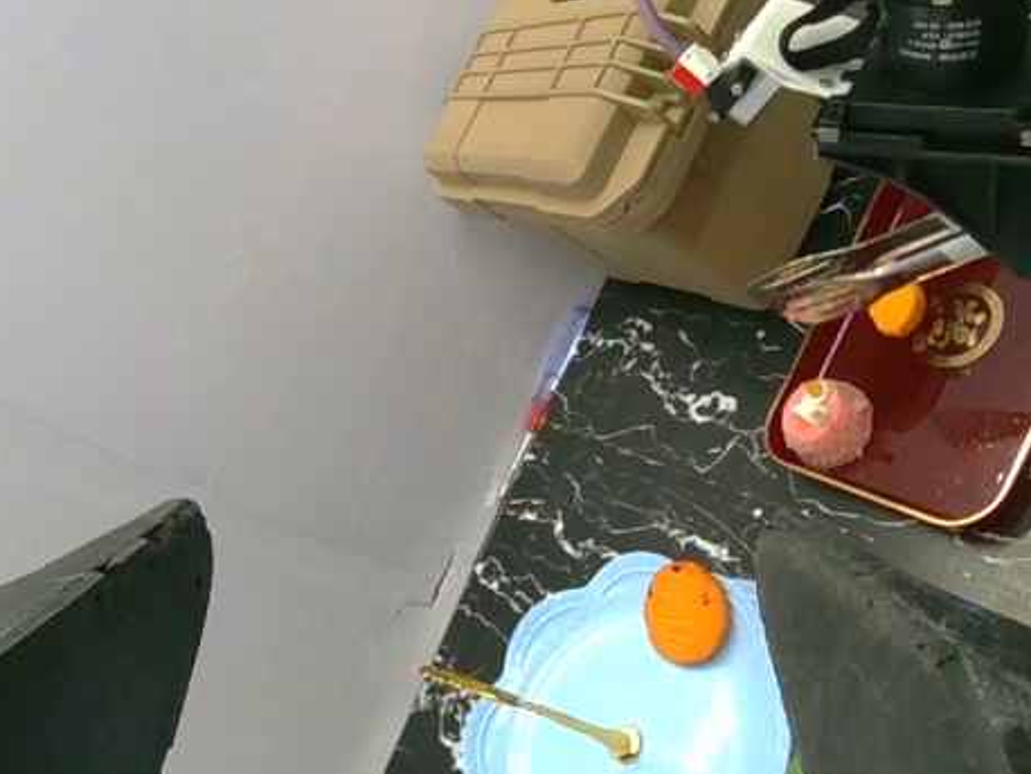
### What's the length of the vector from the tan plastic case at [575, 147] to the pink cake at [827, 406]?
The distance separating the tan plastic case at [575, 147] and the pink cake at [827, 406] is roughly 21.7 cm.

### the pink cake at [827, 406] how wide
The width of the pink cake at [827, 406] is 5.3 cm.

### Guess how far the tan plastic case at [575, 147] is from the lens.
Relative to the camera, the tan plastic case at [575, 147] sits at a depth of 58.4 cm.

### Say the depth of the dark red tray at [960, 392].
The scene depth at the dark red tray at [960, 392] is 56.6 cm.

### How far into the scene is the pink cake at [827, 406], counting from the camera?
Measured from the camera, the pink cake at [827, 406] is 58.5 cm away.

